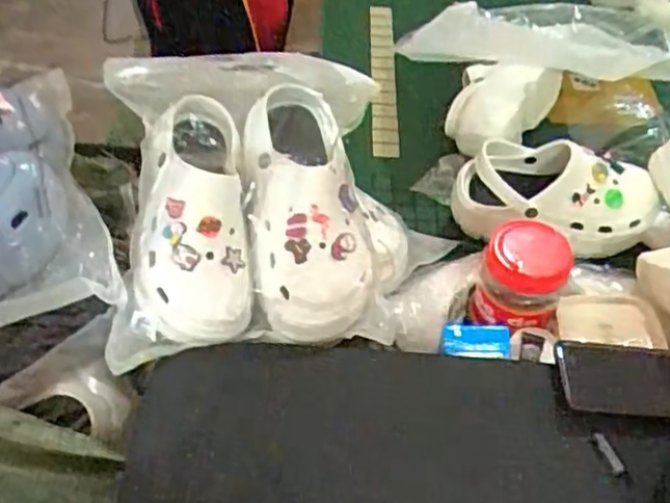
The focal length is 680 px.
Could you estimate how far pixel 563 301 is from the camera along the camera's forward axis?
0.75 meters

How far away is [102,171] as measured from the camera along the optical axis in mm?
826

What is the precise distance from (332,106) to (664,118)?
0.54 meters

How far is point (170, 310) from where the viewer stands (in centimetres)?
63.4

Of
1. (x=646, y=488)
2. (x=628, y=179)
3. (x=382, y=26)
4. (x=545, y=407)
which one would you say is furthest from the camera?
(x=382, y=26)

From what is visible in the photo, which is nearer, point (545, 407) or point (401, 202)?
point (545, 407)

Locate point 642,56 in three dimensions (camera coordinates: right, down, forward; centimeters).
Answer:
(42.1, -26.7, 93.2)

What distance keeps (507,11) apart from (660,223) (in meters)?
0.35

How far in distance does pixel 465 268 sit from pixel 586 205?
0.569 ft

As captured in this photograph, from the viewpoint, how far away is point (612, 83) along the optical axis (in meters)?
0.98

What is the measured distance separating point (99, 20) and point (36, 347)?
1.35 m

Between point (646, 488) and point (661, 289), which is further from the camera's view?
point (661, 289)

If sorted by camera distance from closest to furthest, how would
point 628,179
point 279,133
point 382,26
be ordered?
point 279,133, point 628,179, point 382,26

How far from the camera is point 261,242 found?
2.134 feet

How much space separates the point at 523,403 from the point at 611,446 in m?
0.08

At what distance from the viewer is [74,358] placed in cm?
66.7

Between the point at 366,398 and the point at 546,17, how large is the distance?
24.50 inches

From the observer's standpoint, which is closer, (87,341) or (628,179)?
(87,341)

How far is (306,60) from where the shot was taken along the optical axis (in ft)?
2.51

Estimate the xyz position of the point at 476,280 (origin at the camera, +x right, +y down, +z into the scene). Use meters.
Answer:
(0.156, 0.032, 0.753)

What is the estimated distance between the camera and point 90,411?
65.1cm

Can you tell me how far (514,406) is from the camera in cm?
61.8
